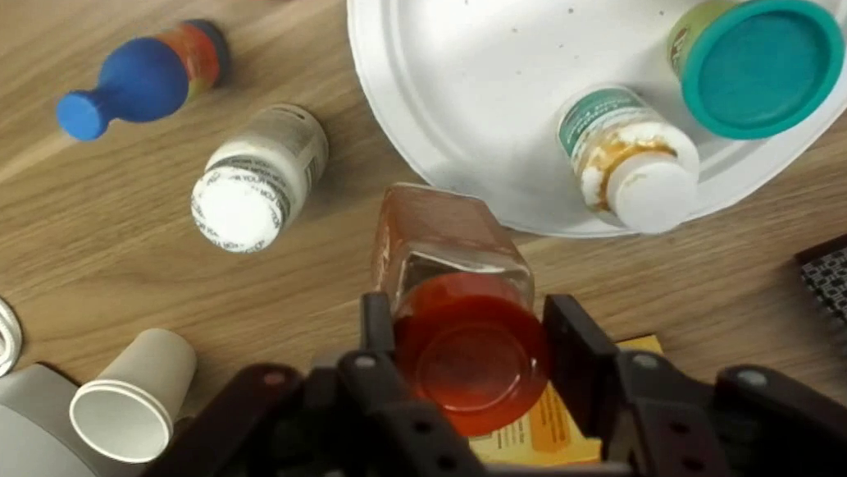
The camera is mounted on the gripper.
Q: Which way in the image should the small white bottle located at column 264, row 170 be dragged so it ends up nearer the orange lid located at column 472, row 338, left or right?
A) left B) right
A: B
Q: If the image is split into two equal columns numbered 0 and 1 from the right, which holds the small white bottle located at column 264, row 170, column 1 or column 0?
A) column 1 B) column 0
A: A
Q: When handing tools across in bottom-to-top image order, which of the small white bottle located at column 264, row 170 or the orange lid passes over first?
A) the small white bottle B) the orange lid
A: B
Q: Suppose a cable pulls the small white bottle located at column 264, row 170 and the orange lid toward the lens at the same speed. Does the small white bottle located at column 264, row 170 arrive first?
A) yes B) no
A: B
